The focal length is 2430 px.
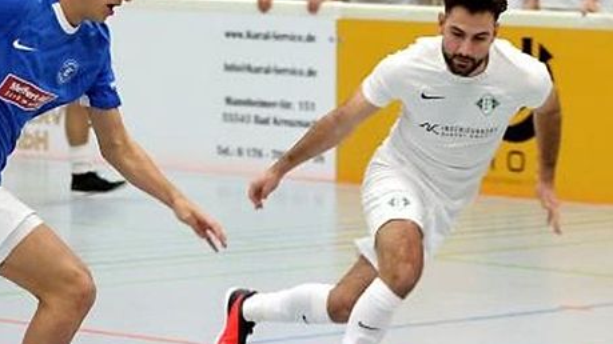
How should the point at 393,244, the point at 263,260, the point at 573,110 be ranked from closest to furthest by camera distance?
1. the point at 393,244
2. the point at 263,260
3. the point at 573,110

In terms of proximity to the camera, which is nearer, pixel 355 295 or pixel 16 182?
pixel 355 295

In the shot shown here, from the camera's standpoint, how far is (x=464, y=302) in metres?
12.5

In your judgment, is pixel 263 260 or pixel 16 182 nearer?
pixel 263 260

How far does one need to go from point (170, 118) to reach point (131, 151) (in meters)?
11.9

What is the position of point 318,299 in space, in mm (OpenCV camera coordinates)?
(48, 508, 9661)

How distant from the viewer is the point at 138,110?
20.1 meters

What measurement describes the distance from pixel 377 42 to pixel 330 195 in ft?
4.29

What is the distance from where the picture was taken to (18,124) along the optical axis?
7.78 meters

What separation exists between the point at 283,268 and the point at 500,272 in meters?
1.22

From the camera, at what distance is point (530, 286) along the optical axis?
13132 mm

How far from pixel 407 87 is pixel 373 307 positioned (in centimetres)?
92

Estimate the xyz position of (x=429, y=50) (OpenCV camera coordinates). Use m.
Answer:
(0.48, -0.48, 9.45)

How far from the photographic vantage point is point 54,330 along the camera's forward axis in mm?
7457

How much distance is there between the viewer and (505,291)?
12.9m

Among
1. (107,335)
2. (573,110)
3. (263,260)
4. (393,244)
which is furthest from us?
(573,110)

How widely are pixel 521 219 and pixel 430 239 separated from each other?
7.00 meters

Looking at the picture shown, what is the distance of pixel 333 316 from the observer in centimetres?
968

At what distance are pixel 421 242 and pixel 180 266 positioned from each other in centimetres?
476

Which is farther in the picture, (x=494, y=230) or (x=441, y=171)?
(x=494, y=230)

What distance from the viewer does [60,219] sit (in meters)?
16.2

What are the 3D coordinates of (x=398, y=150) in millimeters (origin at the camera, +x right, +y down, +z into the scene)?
(368, -88, 9687)

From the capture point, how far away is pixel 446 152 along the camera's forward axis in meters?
9.57
